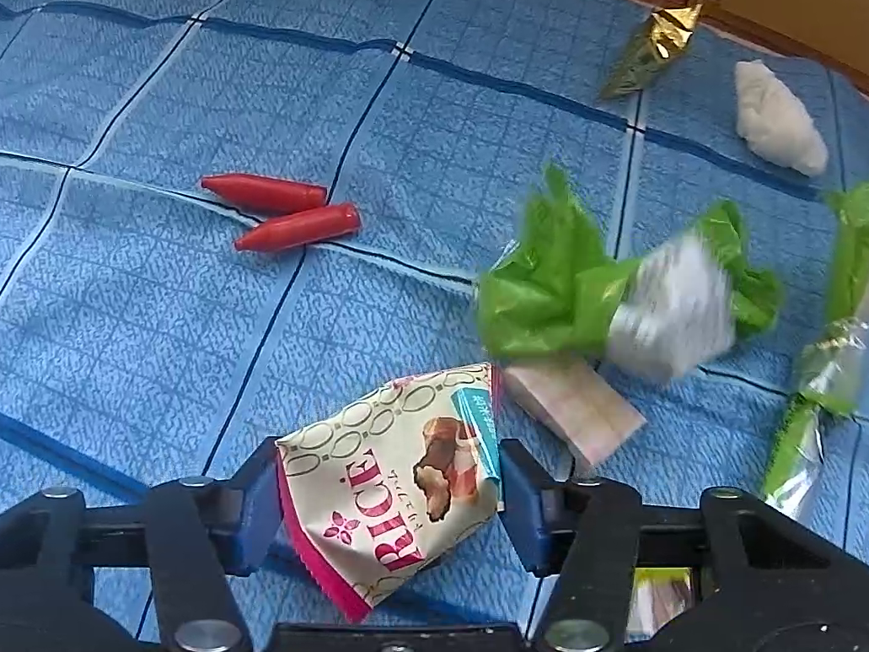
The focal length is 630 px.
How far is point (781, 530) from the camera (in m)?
0.078
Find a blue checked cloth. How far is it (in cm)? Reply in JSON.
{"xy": [62, 293], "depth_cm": 21.2}
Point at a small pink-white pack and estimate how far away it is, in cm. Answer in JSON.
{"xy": [572, 406], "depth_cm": 18.2}
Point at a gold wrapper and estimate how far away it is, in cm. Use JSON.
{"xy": [649, 43], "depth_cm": 24.1}
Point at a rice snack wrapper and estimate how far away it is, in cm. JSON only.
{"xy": [379, 515], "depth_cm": 14.2}
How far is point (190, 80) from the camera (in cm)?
26.3
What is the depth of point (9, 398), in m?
0.194
